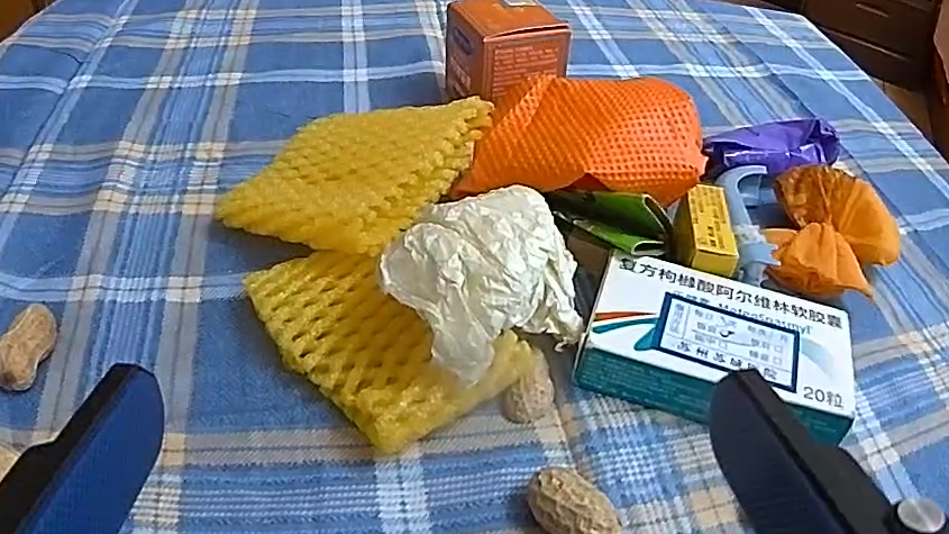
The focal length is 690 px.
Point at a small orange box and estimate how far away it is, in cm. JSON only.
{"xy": [507, 47], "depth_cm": 29.4}
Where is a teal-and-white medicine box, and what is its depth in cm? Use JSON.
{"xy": [720, 351], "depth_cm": 19.0}
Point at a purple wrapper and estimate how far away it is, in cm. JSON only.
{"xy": [770, 143], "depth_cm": 28.8}
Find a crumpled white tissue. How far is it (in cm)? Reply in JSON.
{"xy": [478, 278], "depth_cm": 17.6}
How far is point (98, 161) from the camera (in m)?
0.282
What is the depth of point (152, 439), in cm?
10.0
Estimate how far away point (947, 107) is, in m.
1.297
